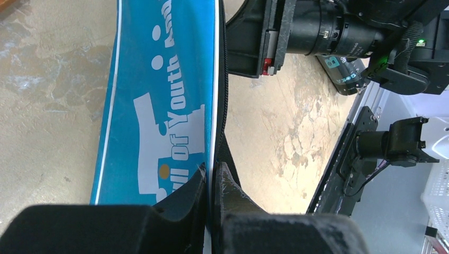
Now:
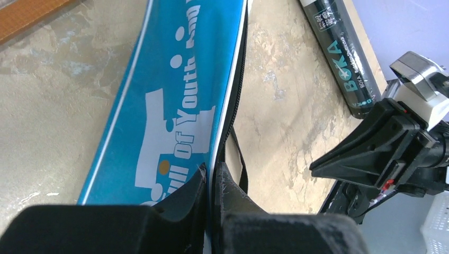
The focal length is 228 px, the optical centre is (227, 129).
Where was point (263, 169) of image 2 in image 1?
[249, 161]
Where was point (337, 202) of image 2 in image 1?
[332, 183]
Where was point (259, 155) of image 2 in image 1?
[242, 147]
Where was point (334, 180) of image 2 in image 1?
[327, 161]
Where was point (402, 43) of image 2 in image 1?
hidden
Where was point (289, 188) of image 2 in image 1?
[279, 176]
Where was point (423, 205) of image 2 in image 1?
[421, 173]
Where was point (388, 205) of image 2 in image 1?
[386, 178]
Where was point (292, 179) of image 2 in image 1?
[281, 166]
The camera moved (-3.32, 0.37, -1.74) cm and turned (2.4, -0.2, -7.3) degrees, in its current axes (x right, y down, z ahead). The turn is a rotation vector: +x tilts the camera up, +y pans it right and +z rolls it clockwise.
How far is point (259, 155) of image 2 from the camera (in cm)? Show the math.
In image 1: (242, 147)
Lens distortion: small
Without the rotation = (242, 147) rotated by (-2.4, 0.2, 7.3) degrees = (240, 158)
Parallax in x = 240 − 259 = -19 px
Pixels from centre = 240 − 227 = 13 px
Depth = (focal length × move right − pixels from centre × move ahead) ÷ parallax = (228 × (-3.32) − 13 × (-1.74)) ÷ (-19) = (-756.96 − (-22.62)) ÷ (-19) = -734.34 ÷ (-19) = 38.6 cm
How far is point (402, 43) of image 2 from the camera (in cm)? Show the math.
In image 1: hidden, so can't triangulate
Depth by eye ≈ 57.5 cm
